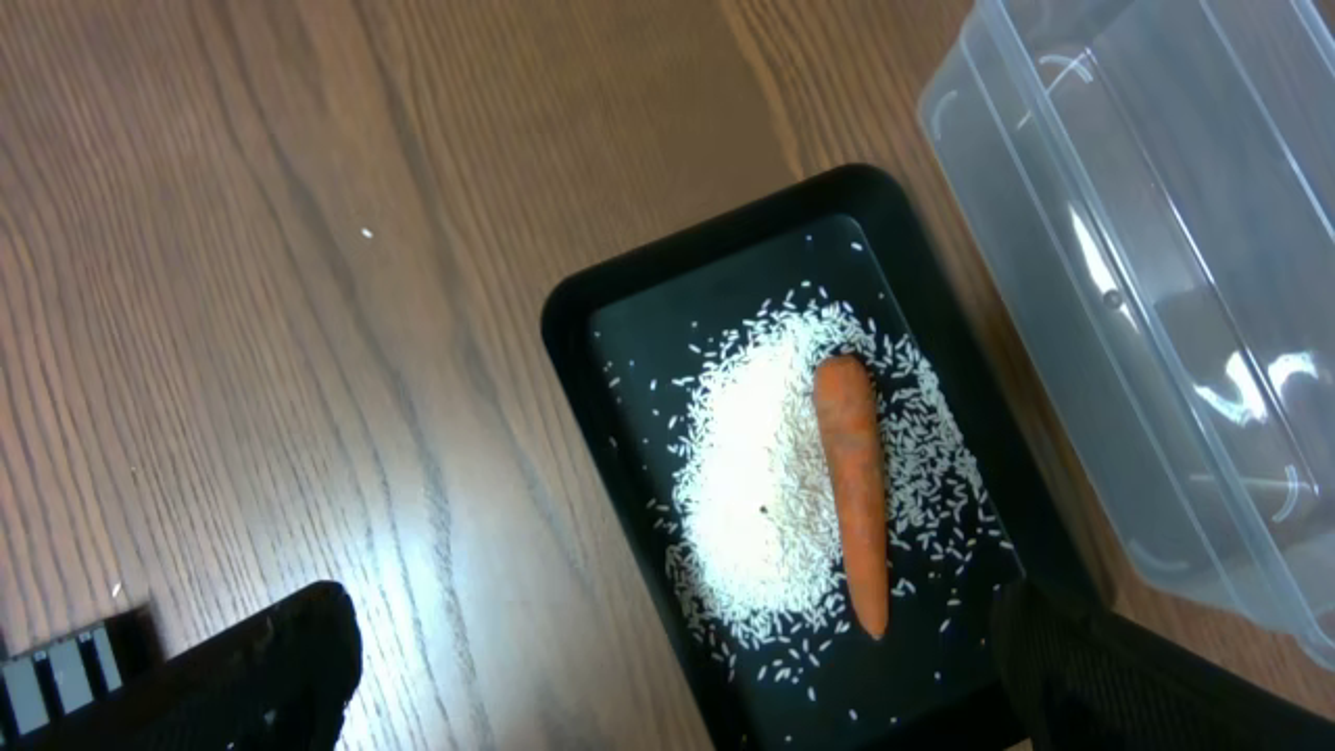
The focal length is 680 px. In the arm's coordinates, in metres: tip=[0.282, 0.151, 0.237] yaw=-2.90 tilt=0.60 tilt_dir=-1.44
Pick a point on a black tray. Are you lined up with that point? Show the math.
Black tray: at (641, 303)
Going straight down, the gripper lands at: (633, 514)
Offset right in the image ≈ 0.002 m
Offset up in the image ≈ 0.108 m
Image right, in the arm's axes = (cos(yaw), sin(yaw)) = (cos(-2.90), sin(-2.90)) = (-0.971, -0.239)
Image up, in the arm's axes = (-sin(yaw), cos(yaw)) = (0.239, -0.971)
Move = offset right · image right + offset up · image up = 0.002 · (-0.971, -0.239) + 0.108 · (0.239, -0.971) = (0.024, -0.105) m
Goal = tip + move = (0.282, 0.151) + (0.024, -0.105) = (0.306, 0.046) m
Distance to move = √(0.024² + (-0.105)²) = 0.108 m
Lined up (within 0.02 m)? 0.108 ≥ 0.02, so no
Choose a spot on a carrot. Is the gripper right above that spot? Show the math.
Carrot: at (845, 397)
Going straight down, the gripper lands at: (633, 514)
Offset right in the image ≈ 0.100 m
Offset up in the image ≈ 0.057 m
Image right, in the arm's axes = (cos(yaw), sin(yaw)) = (cos(-2.90), sin(-2.90)) = (-0.971, -0.239)
Image up, in the arm's axes = (-sin(yaw), cos(yaw)) = (0.239, -0.971)
Move = offset right · image right + offset up · image up = 0.100 · (-0.971, -0.239) + 0.057 · (0.239, -0.971) = (-0.083, -0.079) m
Goal = tip + move = (0.282, 0.151) + (-0.083, -0.079) = (0.199, 0.072) m
Distance to move = √((-0.083)² + (-0.079)²) = 0.115 m
Lined up (within 0.02 m)? 0.115 ≥ 0.02, so no
